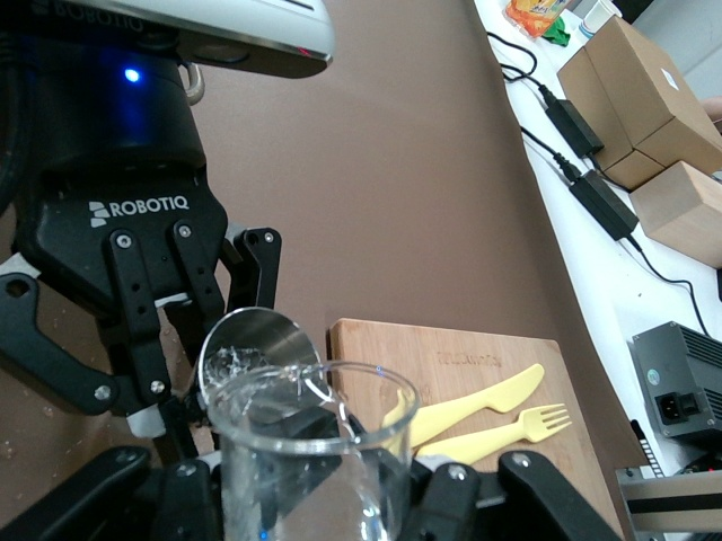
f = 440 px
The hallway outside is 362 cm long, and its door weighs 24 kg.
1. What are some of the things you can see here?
Robot grippers, a clear cup, a metal cup, a cutting board, yellow utensils, cardboard boxes and cables
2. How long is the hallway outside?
362 cm
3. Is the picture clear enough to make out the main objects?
Yes, the main objects are reasonably sharp and evenly lit.
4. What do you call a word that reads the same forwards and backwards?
A palindrome
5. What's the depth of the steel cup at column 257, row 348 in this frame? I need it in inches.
Roughly 6.5 inches.
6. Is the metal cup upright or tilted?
Tilted
